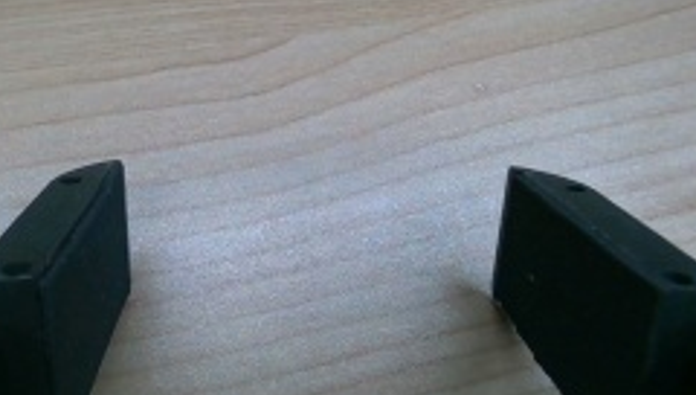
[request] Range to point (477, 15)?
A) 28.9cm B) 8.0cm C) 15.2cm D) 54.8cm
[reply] C)
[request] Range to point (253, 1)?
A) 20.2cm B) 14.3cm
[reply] B)
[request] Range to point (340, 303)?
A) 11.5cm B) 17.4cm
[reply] A)
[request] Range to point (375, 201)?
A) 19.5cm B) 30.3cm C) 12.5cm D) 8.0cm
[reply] C)
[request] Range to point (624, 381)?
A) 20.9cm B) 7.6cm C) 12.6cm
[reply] B)
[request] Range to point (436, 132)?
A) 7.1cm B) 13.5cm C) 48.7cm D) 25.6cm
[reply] B)
